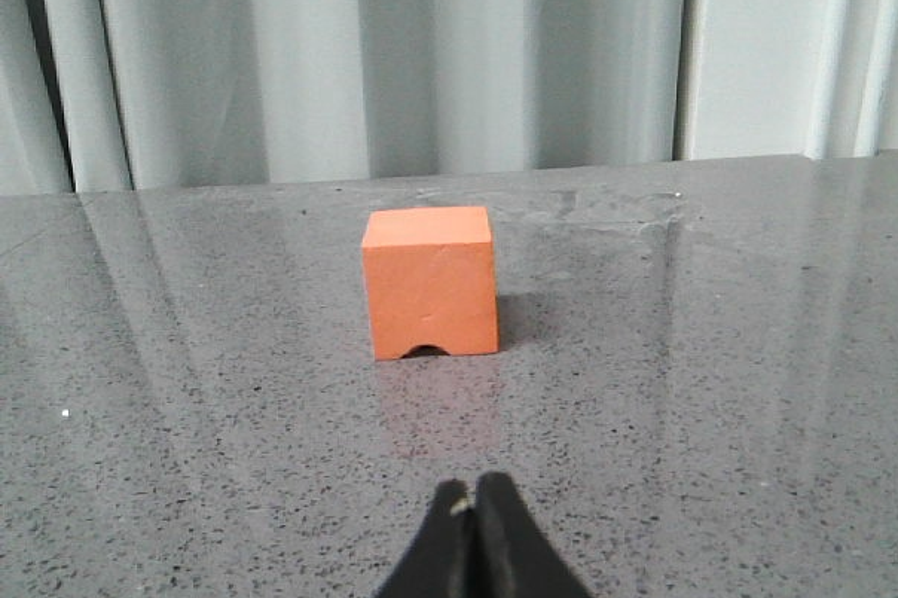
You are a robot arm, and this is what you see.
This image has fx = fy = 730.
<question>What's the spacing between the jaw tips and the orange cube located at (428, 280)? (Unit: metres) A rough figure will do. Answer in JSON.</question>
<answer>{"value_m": 0.24}</answer>
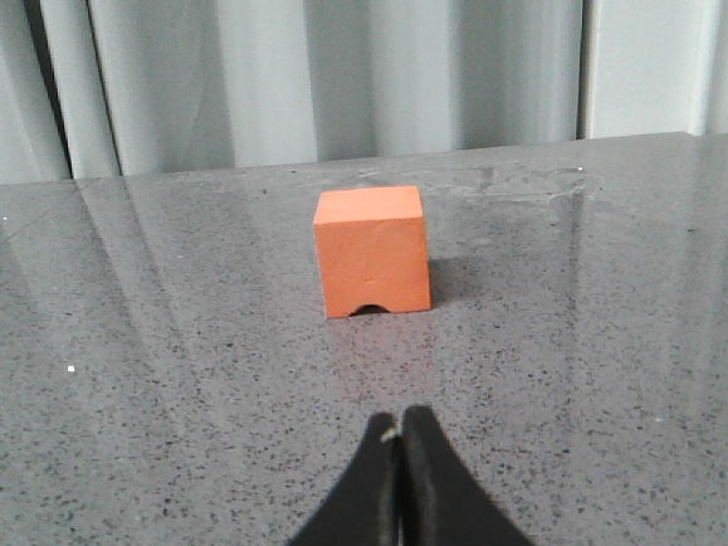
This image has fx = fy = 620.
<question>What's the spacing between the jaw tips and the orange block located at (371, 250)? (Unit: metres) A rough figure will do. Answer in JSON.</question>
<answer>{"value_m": 0.24}</answer>
